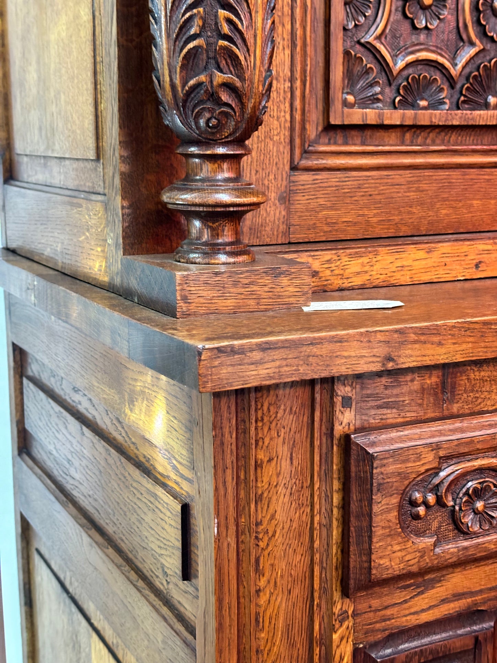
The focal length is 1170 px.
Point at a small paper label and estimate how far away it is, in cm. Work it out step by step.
Position in the image: (352, 304)
Endpoints: (302, 307), (403, 303)
Apparent span = √((403 − 302)² + (307 − 303)²) = 101 px
Physical span ≈ 10.9 cm
Distance from the camera = focal length × physical span / apparent span = 1170 × 10.9 / 101 = 126.3 cm
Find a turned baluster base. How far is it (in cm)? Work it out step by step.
Position in the image: (213, 204)
Endpoints: (212, 145), (215, 264)
Apparent span = √((215 − 212)² + (264 − 145)²) = 119 px
Physical span ≈ 12.6 cm
Distance from the camera = focal length × physical span / apparent span = 1170 × 12.6 / 119 = 123.9 cm
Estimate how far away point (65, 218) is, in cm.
148.6
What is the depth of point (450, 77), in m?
1.47
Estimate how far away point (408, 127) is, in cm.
146.4
